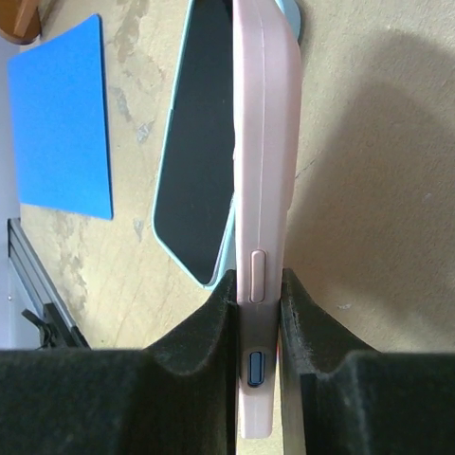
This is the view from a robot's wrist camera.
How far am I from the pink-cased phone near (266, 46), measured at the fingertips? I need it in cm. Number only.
8.6
